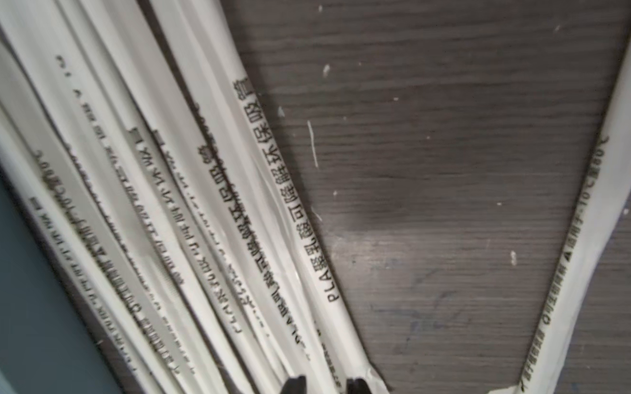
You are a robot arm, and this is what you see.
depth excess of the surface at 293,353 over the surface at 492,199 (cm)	3.0
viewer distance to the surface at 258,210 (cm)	13.0
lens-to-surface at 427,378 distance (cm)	15.3
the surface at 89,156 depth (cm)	13.2
